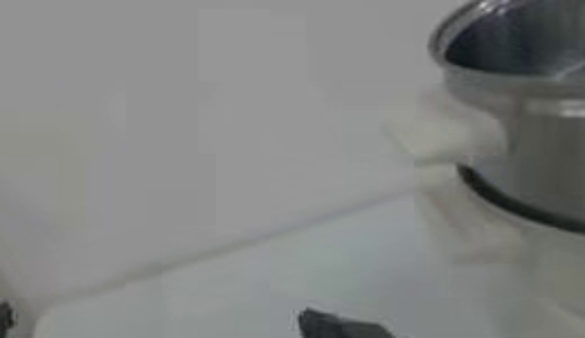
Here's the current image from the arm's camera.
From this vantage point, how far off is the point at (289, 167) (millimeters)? roughly 765mm
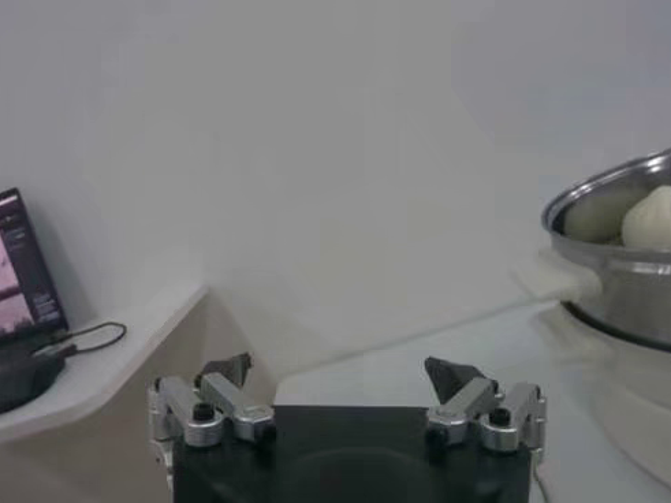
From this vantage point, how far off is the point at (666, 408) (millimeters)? roughly 328mm
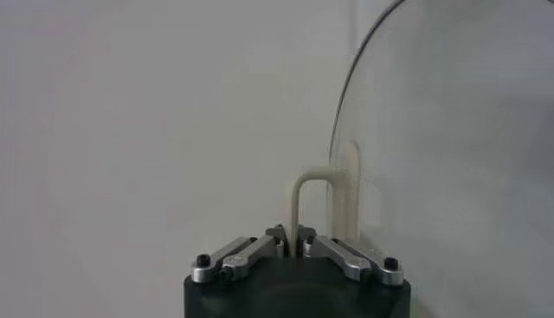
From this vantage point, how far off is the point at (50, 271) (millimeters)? roughly 513mm
